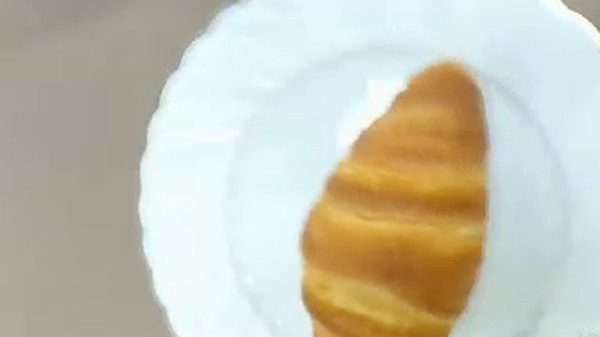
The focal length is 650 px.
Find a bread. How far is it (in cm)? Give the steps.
Position in the image: (396, 223)
Edge pixels: (323, 195), (475, 276)
Size in pixels = √((475 − 323)² + (276 − 195)²) = 172 px
True size ≈ 6.3 cm
Distance = focal length × true size / size in pixels = 650 × 6.3 / 172 = 23.8 cm
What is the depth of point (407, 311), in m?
0.224
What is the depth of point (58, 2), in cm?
29.0
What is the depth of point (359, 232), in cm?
22.5
